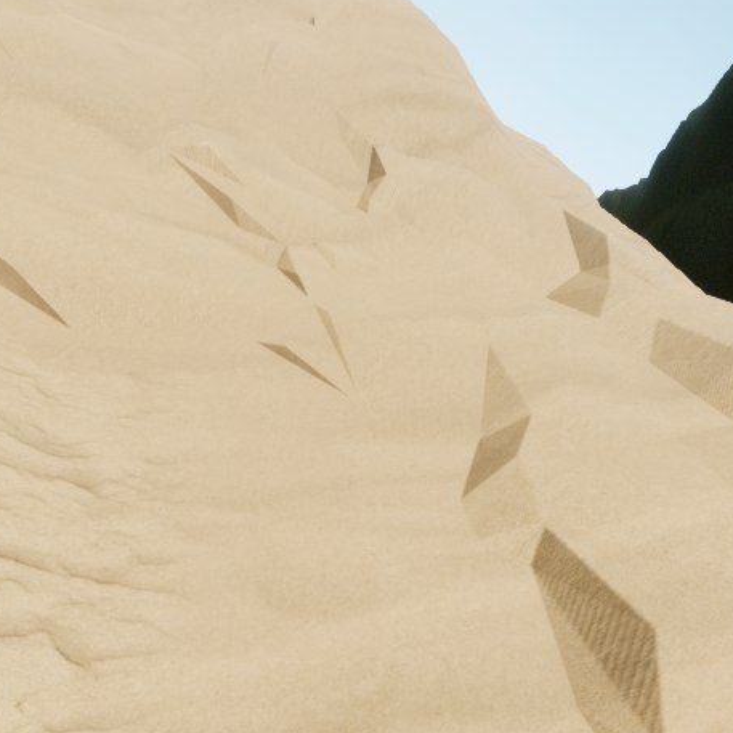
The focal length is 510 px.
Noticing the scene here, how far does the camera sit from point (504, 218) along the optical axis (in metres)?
4.55

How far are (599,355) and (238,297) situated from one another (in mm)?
2661

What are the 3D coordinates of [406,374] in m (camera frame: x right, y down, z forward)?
(0.28, 0.07, 3.50)

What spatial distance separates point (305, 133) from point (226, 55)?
1040 millimetres

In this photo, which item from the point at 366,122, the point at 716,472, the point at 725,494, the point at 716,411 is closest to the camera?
the point at 725,494

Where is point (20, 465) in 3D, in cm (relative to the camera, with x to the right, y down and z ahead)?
(-178, 52, 270)

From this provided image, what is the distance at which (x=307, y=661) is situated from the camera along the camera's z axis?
2.14 meters

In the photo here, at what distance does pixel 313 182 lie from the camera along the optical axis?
4982 millimetres

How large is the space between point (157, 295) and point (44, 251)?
746 millimetres

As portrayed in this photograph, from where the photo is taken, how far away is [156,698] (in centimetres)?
202

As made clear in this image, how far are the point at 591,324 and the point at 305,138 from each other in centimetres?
330

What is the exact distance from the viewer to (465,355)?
3664 millimetres

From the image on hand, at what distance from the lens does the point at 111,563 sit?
2524mm

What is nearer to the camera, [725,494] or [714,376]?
[725,494]

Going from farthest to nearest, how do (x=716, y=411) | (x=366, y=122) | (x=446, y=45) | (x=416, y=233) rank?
(x=446, y=45) > (x=366, y=122) > (x=416, y=233) > (x=716, y=411)

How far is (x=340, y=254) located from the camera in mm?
4366

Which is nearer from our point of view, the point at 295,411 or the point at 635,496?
the point at 635,496

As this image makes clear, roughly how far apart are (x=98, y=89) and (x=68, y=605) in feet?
14.2

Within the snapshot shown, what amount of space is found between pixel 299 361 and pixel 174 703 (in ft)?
7.23

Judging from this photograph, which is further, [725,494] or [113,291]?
[113,291]

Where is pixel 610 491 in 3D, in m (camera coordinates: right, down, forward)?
(1.19, 0.62, 2.41)

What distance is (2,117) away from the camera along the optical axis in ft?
14.4

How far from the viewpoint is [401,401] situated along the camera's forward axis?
11.2ft
